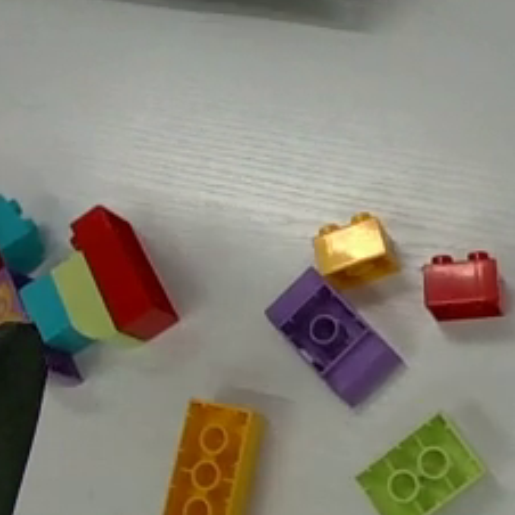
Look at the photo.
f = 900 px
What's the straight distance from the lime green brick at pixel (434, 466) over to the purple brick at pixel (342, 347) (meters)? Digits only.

0.067

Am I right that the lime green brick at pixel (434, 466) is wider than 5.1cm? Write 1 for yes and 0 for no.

0

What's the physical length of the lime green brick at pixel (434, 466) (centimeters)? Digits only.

4.6

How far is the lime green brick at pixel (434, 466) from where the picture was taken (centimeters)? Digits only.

37.8

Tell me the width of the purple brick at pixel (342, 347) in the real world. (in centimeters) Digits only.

3.2

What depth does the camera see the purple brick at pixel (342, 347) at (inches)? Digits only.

16.1

